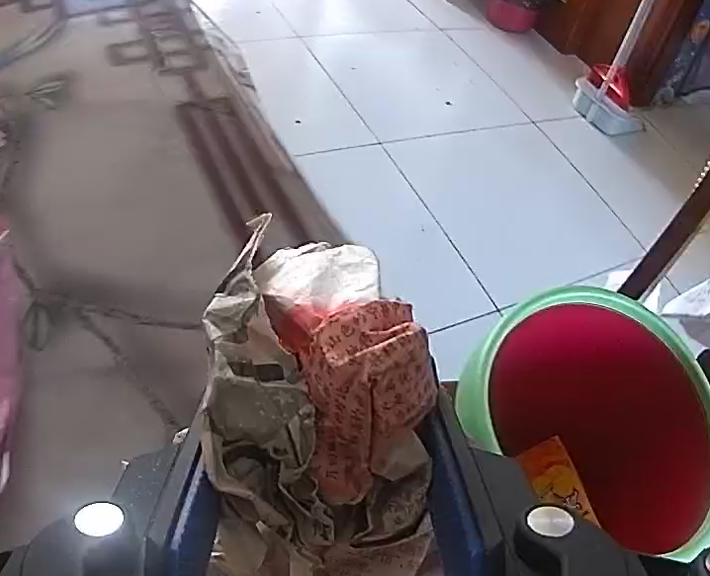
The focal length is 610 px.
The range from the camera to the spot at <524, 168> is 1.7 m.
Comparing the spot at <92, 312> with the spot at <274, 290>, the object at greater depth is the spot at <92, 312>.
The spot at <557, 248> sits 1.5 m from the camera.
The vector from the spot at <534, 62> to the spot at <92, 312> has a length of 2.2 m.
